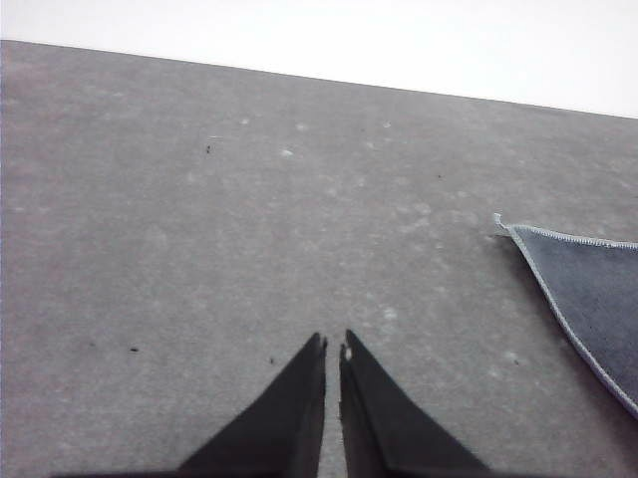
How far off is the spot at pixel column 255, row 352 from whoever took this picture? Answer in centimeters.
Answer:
roughly 25.5 centimeters
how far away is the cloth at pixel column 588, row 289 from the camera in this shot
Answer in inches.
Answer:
roughly 13.9 inches
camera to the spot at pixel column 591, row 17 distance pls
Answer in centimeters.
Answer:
roughly 67.6 centimeters
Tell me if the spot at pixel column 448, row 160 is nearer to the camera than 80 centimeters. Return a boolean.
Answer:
true
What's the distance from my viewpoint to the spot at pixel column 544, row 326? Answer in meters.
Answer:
roughly 0.311 meters
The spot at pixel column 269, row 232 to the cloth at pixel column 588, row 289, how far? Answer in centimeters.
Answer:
roughly 25.1 centimeters
